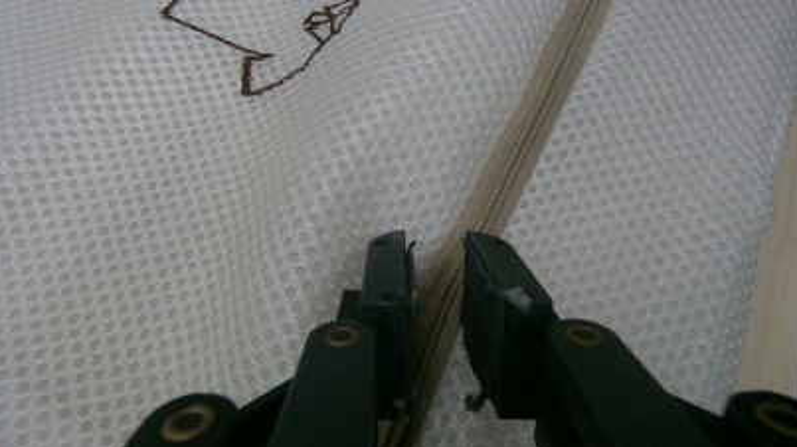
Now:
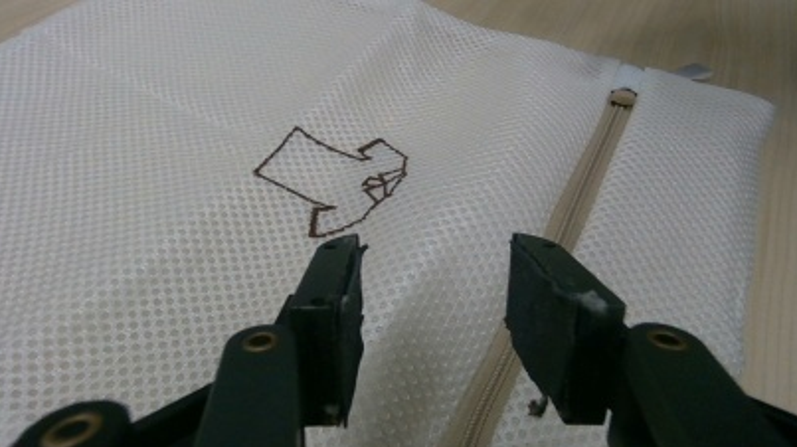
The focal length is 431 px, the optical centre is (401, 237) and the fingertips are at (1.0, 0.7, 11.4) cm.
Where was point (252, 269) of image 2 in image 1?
[173, 139]
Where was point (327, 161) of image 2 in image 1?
out of view
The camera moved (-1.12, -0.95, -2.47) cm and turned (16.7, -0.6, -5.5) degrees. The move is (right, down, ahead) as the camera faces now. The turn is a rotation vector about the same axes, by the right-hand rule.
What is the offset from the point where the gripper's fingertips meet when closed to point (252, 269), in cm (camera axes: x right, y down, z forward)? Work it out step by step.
In image 1: (173, 139)
Lens distortion: small
Without the rotation = (173, 139) rotated by (-16.7, 0.6, 5.5) degrees = (189, 246)
Parallax in x = 189 - 252 = -63 px
Pixels from centre = 189 - 401 = -212 px
Depth = (focal length * move right - pixels from centre * move ahead) / parallax = (431 * (-1.12) - (-212) * (-2.47)) / (-63) = (-482.72 - 523.64) / (-63) = -1006.36 / (-63) = 16.0 cm
Right of the camera = (x - centre x) * depth / focal length = (252 - 401) * 16.0 / 431 = -5.5 cm
Down from the camera = (y - centre y) * depth / focal length = (269 - 237) * 16.0 / 431 = 1.2 cm
From the fingertips = (right, down, depth) - fingertips = (-5.5, 1.2, 16.0) - (1.0, 0.7, 11.4) = (-6.5, 0.5, 4.6) cm
If I closed now, would that point be between the fingertips? no
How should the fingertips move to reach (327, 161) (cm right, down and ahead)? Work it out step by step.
In image 1: out of view, so can't triangulate
Depth by eye: about 20.2 cm
Right of the camera = (x - centre x) * depth / focal length = (327 - 401) * 20.2 / 431 = -3.5 cm
Down from the camera = (y - centre y) * depth / focal length = (161 - 237) * 20.2 / 431 = -3.6 cm
From the fingertips = (right, down, depth) - fingertips = (-3.5, -3.6, 20.2) - (1.0, 0.7, 11.4) = (-4.5, -4.3, 8.8) cm
If I closed now, would that point be between the fingertips? no
